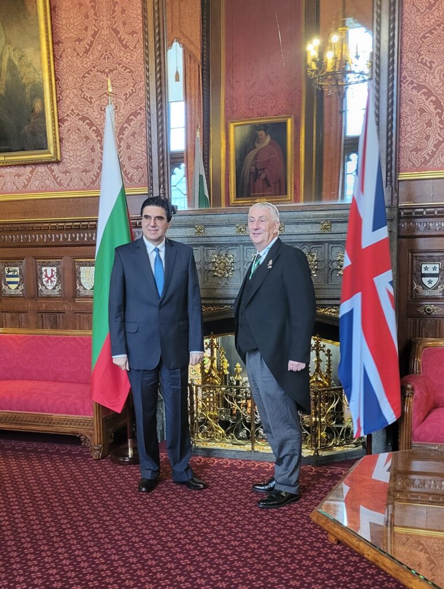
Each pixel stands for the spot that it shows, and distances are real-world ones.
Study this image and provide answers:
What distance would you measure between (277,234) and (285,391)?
2.83ft

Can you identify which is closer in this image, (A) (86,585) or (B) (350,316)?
(A) (86,585)

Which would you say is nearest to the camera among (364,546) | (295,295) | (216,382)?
(364,546)

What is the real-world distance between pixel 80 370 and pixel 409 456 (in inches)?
109

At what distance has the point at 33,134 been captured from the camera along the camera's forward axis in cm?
505

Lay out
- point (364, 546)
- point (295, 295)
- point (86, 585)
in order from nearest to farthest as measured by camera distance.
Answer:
point (364, 546), point (86, 585), point (295, 295)

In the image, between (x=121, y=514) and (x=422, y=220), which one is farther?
(x=422, y=220)

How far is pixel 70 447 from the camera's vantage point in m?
4.23

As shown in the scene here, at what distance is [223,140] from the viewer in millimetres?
4473

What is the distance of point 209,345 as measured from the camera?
445cm

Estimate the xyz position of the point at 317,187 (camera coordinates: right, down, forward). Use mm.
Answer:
(716, -809, 4223)

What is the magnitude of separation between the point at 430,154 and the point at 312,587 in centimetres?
307

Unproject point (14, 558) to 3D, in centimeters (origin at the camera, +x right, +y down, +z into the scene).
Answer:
(-96, 122, 259)

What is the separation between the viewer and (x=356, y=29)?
408 centimetres

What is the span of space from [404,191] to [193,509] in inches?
105

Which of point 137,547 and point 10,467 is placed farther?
point 10,467

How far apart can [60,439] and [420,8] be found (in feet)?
13.8

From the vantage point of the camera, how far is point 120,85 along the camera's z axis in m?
4.76

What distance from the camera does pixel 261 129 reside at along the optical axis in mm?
4379

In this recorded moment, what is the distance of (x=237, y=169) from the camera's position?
4445mm

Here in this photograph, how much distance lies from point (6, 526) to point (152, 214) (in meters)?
1.85

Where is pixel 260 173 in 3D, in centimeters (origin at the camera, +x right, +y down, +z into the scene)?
(30, -95, 440)

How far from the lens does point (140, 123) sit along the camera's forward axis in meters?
4.74
